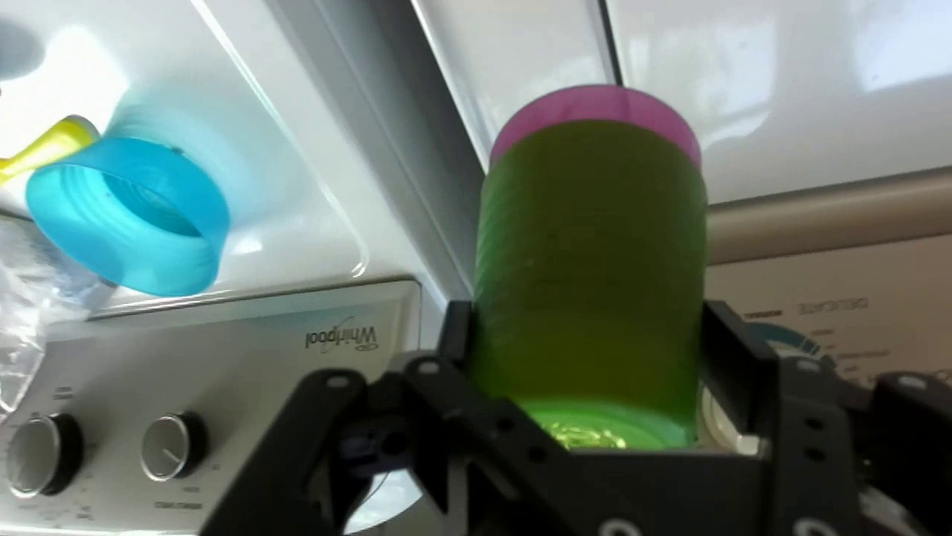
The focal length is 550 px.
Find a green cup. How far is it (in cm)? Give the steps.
Location: (592, 224)
Opposite edges: (477, 260), (704, 273)
Span in the image = sqrt((704 - 477)^2 + (273 - 260)^2) = 227 px
Physical span ≈ 6.6 cm
Depth = focal length * physical span / span in the image = 550 * 6.6 / 227 = 16.0 cm
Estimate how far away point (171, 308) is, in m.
0.493
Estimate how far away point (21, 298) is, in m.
0.454
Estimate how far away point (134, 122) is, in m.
0.343
